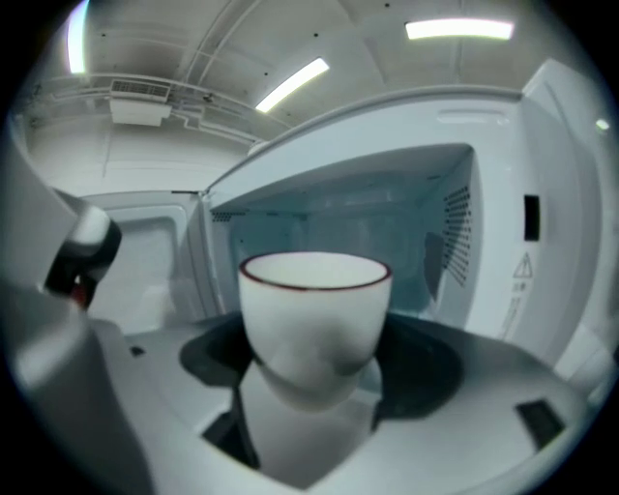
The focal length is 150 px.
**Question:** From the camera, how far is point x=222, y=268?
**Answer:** 0.21m

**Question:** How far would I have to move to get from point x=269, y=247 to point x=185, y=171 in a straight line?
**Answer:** 3.08m

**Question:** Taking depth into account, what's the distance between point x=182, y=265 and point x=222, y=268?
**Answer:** 0.06m

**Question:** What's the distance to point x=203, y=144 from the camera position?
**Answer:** 2.17m

